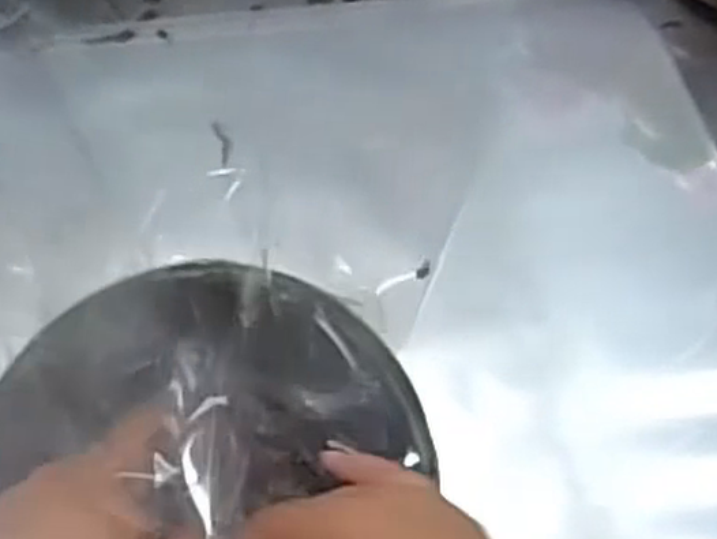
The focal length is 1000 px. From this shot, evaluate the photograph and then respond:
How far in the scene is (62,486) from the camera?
1.143 ft

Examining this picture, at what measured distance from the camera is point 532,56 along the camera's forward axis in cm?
62.1

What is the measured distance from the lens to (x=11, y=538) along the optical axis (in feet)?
1.109

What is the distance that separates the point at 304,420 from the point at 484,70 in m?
0.277

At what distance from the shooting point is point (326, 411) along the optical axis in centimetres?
43.6

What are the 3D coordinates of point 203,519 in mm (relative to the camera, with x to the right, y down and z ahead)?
(-55, 87, 357)

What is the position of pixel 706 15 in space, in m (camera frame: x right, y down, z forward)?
(0.224, -0.165, 0.657)

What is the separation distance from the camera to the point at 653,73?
61.3 centimetres

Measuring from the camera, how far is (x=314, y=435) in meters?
0.431

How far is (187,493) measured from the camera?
1.172ft

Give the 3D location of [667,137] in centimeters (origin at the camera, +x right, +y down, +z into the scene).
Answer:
(17.8, -7.8, 59.6)

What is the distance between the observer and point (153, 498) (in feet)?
1.160

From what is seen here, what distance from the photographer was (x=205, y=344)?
43.7 cm
